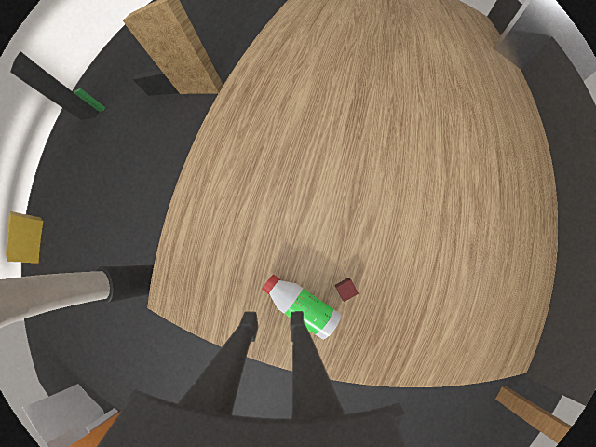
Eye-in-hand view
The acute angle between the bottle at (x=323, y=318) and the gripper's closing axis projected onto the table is 38 deg.
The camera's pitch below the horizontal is 82 deg.
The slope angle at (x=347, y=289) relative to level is 1 deg.
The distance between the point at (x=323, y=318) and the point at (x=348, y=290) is 5.8 cm.
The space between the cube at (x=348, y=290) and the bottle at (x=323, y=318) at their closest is 1.8 cm.
